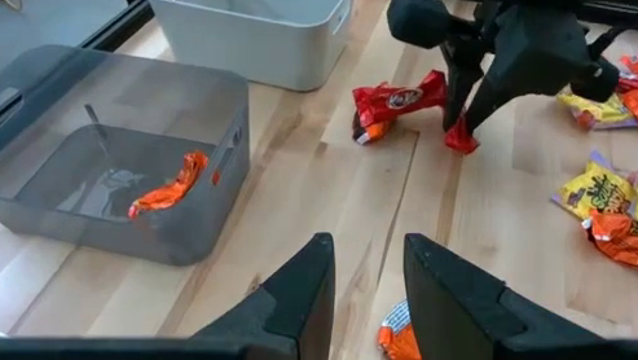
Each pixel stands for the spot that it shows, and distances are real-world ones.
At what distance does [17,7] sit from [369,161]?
2.617 meters

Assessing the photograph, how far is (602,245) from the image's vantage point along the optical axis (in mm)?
309

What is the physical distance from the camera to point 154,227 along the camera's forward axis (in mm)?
267

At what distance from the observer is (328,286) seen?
3.31 inches

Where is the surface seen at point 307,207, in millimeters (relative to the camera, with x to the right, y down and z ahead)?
(-9, 23, 345)

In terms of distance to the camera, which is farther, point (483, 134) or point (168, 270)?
point (483, 134)

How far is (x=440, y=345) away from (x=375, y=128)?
0.314 metres

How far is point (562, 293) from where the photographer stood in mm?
295

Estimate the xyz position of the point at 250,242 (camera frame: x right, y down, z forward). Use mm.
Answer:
(-52, 48, 324)

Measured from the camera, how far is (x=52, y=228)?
30.9 centimetres

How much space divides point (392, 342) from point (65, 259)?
0.245 m

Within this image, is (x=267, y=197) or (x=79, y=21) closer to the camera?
(x=267, y=197)

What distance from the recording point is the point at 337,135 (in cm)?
39.8

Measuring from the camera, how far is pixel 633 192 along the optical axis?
1.120 ft

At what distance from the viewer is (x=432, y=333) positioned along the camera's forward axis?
0.083m

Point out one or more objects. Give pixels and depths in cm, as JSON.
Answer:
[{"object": "red packet", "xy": [458, 139], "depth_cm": 37.2}]

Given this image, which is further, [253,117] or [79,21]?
[79,21]

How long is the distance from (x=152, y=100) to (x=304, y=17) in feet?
0.735
